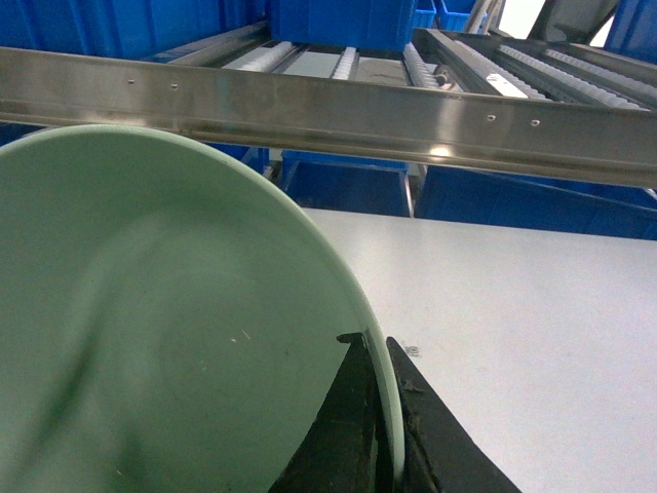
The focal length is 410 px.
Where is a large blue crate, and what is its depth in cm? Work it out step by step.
Pixel: (377, 25)
Endpoints: (270, 25), (411, 25)
Span in pixels = 411 - 270 = 141 px
Actual span ~ 31.8 cm
Depth = focal length * actual span / span in pixels = 410 * 31.8 / 141 = 92.5 cm
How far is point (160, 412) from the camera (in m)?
0.123
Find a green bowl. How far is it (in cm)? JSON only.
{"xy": [177, 307], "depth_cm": 12.0}
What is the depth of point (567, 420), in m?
0.398
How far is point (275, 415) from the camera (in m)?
0.115
